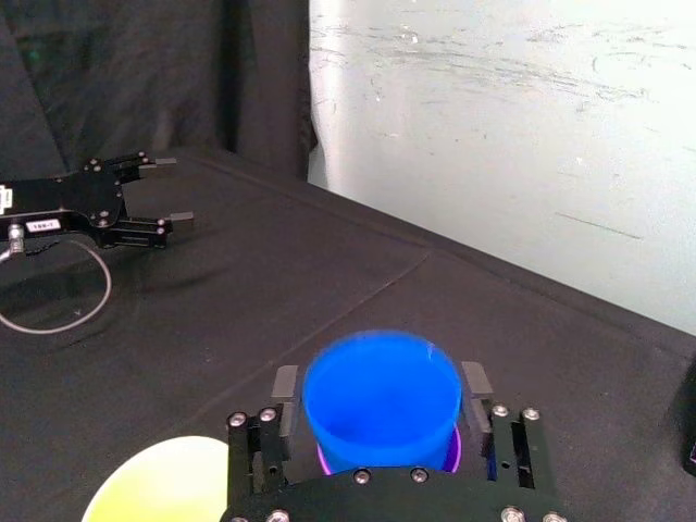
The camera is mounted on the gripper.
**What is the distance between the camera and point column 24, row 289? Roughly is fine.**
The depth of point column 24, row 289 is 0.43 meters.

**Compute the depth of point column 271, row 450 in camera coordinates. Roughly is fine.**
Point column 271, row 450 is at a depth of 0.15 meters.

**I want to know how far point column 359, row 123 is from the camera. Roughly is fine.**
The estimated depth of point column 359, row 123 from the camera is 0.92 meters.

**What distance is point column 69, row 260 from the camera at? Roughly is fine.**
The scene depth at point column 69, row 260 is 0.47 meters.

